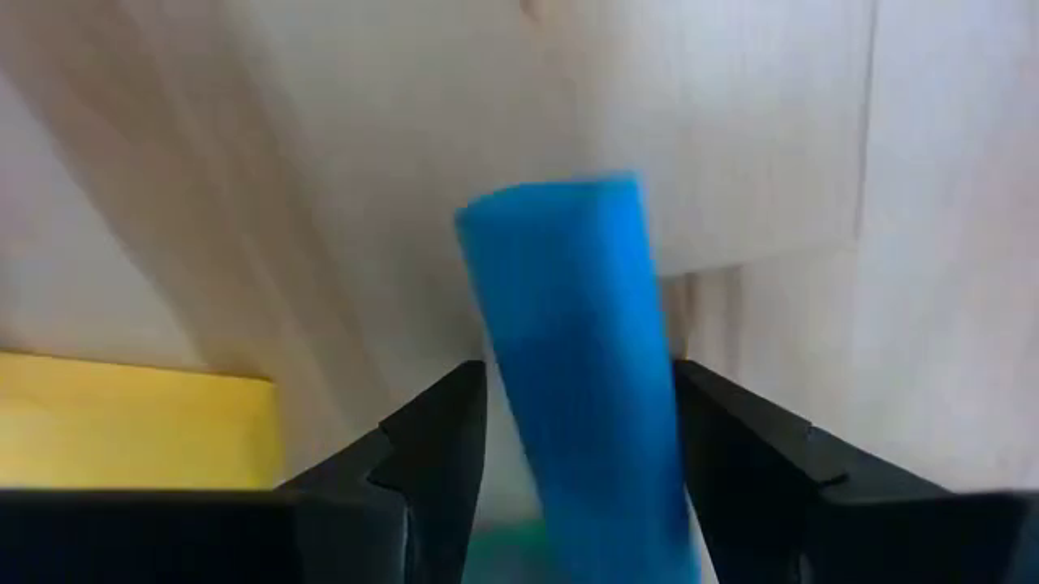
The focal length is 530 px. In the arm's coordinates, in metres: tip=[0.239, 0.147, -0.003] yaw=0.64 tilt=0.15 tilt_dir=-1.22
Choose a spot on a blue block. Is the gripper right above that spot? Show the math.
Blue block: pixel (575, 357)
Going straight down, the gripper lands at: (578, 386)
Offset right in the image ≈ -0.003 m
Offset up in the image ≈ 0.018 m
Image right, in the arm's axes = (cos(yaw), sin(yaw)) = (cos(0.64), sin(0.64)) = (0.802, 0.597)
Image up, in the arm's axes = (-sin(yaw), cos(yaw)) = (-0.597, 0.802)
Move = offset right * image right + offset up * image up = -0.003 * (0.802, 0.597) + 0.018 * (-0.597, 0.802) = (-0.013, 0.013) m
Target = tip + move = (0.239, 0.147) + (-0.013, 0.013) = (0.226, 0.160) m
Distance to move = sqrt((-0.013)^2 + 0.013^2) = 0.018 m
Lined up (within 0.02 m)? 0.018 < 0.02, so yes
